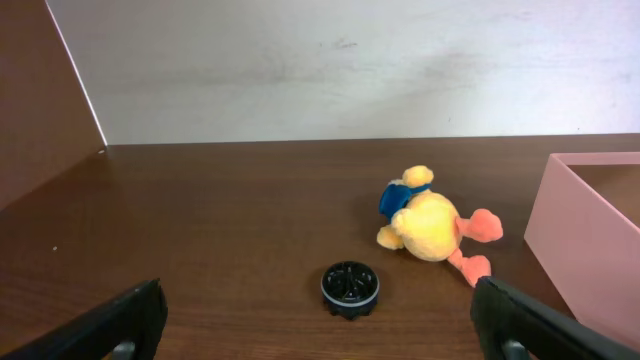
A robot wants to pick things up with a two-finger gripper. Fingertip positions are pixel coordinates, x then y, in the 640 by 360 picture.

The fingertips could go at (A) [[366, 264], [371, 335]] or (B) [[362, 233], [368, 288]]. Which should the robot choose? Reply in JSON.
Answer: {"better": "A", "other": "finger_hits_object"}

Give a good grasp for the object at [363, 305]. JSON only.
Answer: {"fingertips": [[311, 295], [389, 294]]}

